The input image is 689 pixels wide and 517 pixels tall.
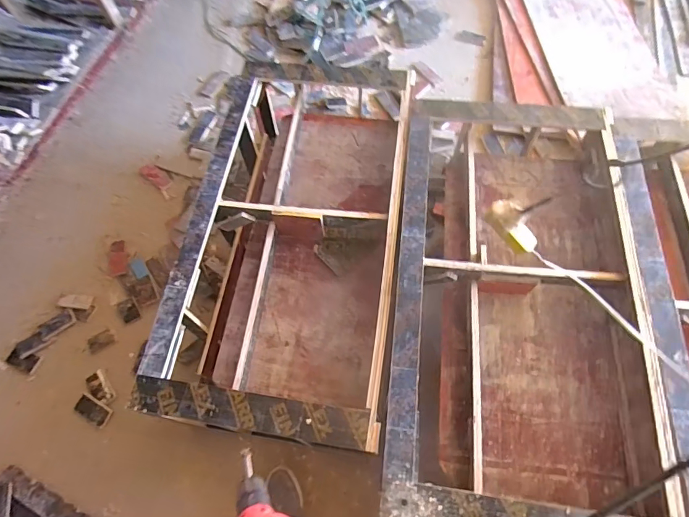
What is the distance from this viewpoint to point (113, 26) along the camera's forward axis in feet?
7.18

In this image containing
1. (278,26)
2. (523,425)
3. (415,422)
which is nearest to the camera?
(415,422)

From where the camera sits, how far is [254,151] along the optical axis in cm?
157.7

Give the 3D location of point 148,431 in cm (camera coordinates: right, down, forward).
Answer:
(-64.9, 57.2, 140.6)

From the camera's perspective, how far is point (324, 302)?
1272 millimetres

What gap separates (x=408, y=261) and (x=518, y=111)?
1.974 ft

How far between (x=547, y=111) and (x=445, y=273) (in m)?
0.59

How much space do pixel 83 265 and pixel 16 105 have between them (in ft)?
2.92

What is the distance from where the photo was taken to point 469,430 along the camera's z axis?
1.07 m

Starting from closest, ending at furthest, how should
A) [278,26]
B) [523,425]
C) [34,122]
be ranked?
[523,425]
[34,122]
[278,26]

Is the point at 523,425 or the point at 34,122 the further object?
the point at 34,122

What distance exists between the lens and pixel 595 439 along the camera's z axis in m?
1.10

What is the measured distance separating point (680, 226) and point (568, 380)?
59.5 cm

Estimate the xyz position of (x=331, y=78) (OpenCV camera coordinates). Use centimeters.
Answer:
(-4.5, -60.8, 144.8)

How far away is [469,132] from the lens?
1.39 m

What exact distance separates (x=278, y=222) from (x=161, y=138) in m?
1.09

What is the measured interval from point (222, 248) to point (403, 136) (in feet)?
2.76

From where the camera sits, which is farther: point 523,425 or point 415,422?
point 523,425

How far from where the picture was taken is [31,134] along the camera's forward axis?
1901 mm

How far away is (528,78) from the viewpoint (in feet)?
6.31

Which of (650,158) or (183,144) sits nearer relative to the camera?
(650,158)

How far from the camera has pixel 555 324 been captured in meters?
1.23

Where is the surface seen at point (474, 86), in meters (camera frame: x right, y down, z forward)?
(0.593, -0.782, 1.969)
